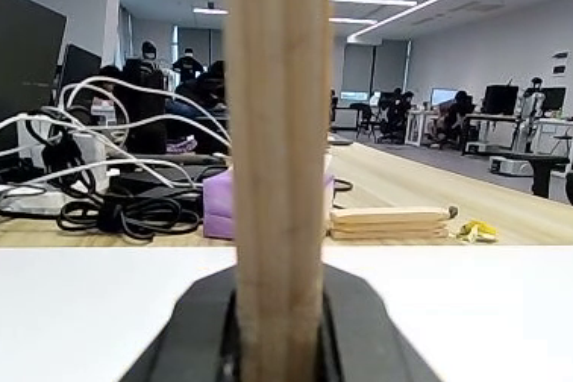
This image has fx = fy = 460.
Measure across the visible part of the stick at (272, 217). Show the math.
Real span ≈ 1.2 cm
Edges: (235, 217), (322, 218)
Span in pixels = √((322 - 235)² + (218 - 217)²) = 87 px
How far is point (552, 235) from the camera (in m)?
0.56
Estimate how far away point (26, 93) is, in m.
0.70
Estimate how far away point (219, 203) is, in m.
0.48
